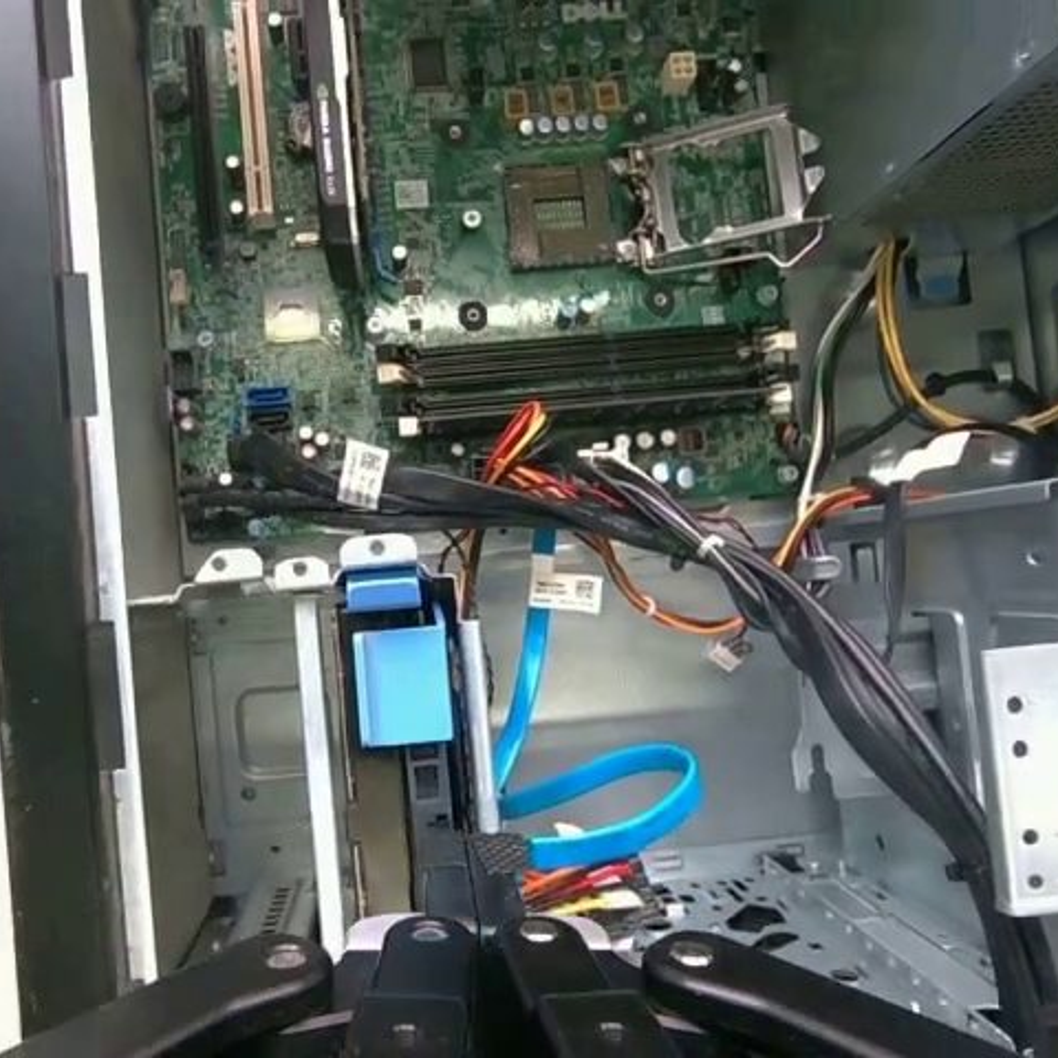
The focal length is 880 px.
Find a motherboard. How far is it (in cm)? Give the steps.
Pixel: (404, 199)
Edge pixels: (164, 250), (743, 250)
Apparent size = 743 − 164 = 579 px
True size ≈ 22.8 cm
Distance = focal length × true size ÷ apparent size = 880 × 22.8 ÷ 579 = 34.7 cm
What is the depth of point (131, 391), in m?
0.28
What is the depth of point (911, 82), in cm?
26.8
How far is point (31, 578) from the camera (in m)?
0.18
